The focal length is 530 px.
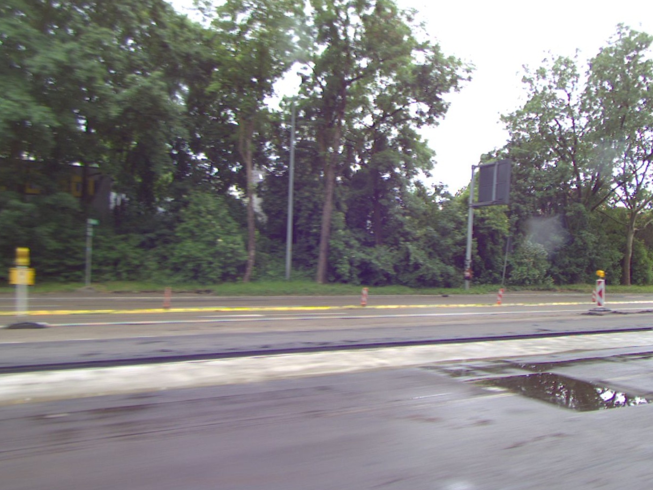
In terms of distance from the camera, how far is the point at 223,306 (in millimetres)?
16193

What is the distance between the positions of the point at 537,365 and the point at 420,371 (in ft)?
7.67

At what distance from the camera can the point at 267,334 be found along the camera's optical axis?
403 inches

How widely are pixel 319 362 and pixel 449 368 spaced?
2.08 metres

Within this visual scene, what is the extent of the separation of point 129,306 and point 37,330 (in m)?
5.32

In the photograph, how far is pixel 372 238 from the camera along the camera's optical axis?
31752mm

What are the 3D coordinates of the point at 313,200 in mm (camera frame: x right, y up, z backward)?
(-710, 2354, -29803)

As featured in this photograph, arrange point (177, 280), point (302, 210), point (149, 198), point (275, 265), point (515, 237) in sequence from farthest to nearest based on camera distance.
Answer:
1. point (515, 237)
2. point (149, 198)
3. point (302, 210)
4. point (275, 265)
5. point (177, 280)

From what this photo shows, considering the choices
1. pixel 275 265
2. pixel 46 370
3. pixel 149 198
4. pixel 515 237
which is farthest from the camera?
pixel 515 237

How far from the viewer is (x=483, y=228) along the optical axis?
33.8 metres

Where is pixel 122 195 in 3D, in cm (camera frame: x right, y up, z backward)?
(-1088, 252, -2857)

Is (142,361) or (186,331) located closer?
(142,361)

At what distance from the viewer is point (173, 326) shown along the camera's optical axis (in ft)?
36.0

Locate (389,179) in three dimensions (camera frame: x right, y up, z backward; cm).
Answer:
(367, 360, -3082)

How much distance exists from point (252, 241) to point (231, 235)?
3.89 ft

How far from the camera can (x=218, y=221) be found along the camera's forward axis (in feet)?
84.6

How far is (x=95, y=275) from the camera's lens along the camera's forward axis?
23167 millimetres

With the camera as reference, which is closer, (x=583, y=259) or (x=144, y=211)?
(x=144, y=211)

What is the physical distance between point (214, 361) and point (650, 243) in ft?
162

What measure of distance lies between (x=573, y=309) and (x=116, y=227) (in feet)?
71.0

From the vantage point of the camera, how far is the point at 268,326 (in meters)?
11.4

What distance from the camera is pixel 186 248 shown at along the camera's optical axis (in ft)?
79.4

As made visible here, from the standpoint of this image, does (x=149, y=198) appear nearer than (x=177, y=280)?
No
